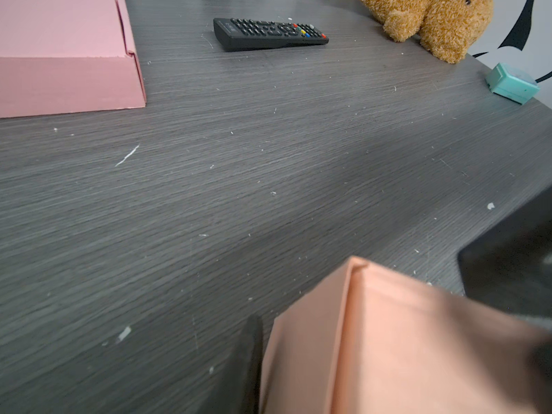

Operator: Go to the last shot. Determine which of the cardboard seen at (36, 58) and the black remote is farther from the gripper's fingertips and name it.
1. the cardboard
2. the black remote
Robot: 2
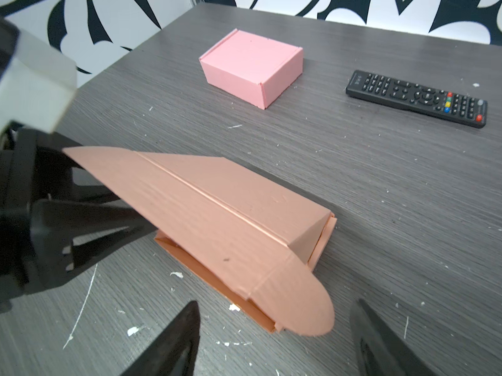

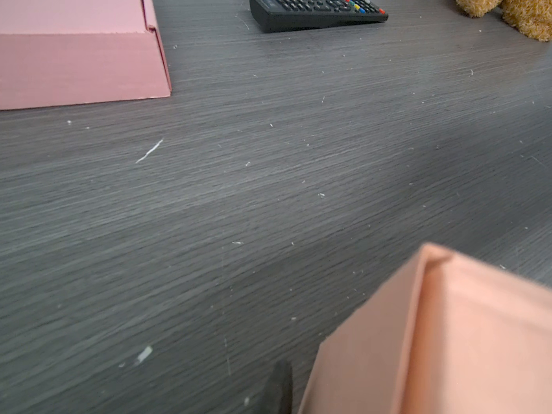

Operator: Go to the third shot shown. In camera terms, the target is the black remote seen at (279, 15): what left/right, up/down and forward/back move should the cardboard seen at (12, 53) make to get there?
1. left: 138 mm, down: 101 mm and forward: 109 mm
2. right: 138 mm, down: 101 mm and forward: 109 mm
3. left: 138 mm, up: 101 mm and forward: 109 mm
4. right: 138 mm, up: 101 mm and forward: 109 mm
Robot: 4
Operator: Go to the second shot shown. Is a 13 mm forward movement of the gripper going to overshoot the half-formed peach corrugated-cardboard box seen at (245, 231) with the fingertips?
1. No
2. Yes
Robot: 1
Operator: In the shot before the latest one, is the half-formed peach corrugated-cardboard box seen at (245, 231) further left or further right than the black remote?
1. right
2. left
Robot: 2
